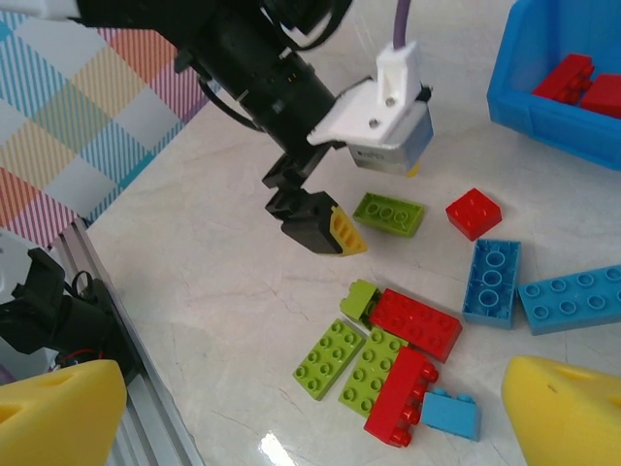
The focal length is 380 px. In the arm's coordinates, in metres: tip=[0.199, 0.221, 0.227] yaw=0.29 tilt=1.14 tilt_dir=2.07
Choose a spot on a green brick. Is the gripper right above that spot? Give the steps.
Green brick: at (326, 361)
Where the gripper would land: (452, 462)
Error right in the picture ≈ -0.084 m
Error up in the picture ≈ 0.077 m
Picture right, in the arm's axes = (cos(yaw), sin(yaw)) = (cos(0.29), sin(0.29)) = (0.958, 0.286)
Picture up, in the arm's axes = (-sin(yaw), cos(yaw)) = (-0.286, 0.958)
Move = error right * picture right + error up * picture up = -0.084 * (0.958, 0.286) + 0.077 * (-0.286, 0.958) = (-0.102, 0.050) m
Goal = tip + move = (0.199, 0.221) + (-0.102, 0.050) = (0.097, 0.271) m
Length of the move = sqrt((-0.102)^2 + 0.050^2) = 0.114 m
Lined up (within 0.02 m)? 0.114 >= 0.02, so no
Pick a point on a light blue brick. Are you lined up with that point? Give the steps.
Light blue brick: at (583, 300)
Where the gripper would land: (452, 462)
Error right in the picture ≈ 0.106 m
Error up in the picture ≈ 0.084 m
Picture right, in the arm's axes = (cos(yaw), sin(yaw)) = (cos(0.29), sin(0.29)) = (0.958, 0.286)
Picture up, in the arm's axes = (-sin(yaw), cos(yaw)) = (-0.286, 0.958)
Move = error right * picture right + error up * picture up = 0.106 * (0.958, 0.286) + 0.084 * (-0.286, 0.958) = (0.078, 0.111) m
Goal = tip + move = (0.199, 0.221) + (0.078, 0.111) = (0.277, 0.332) m
Length of the move = sqrt(0.078^2 + 0.111^2) = 0.136 m
Lined up (within 0.02 m)? 0.136 >= 0.02, so no
